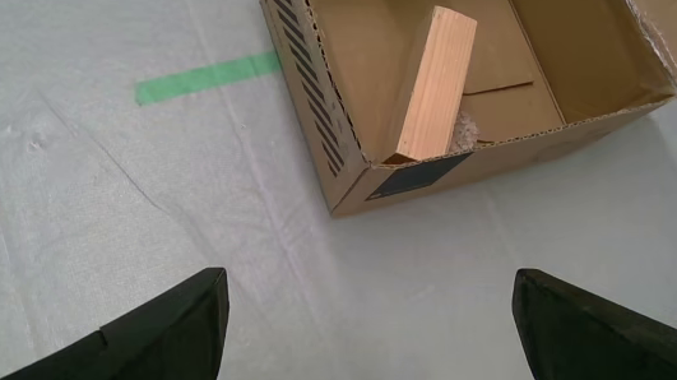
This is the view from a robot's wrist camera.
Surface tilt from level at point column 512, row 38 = 1°
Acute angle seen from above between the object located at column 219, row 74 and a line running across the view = 23°
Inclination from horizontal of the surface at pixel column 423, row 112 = 4°
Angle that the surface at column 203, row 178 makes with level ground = 0°
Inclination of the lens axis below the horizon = 67°
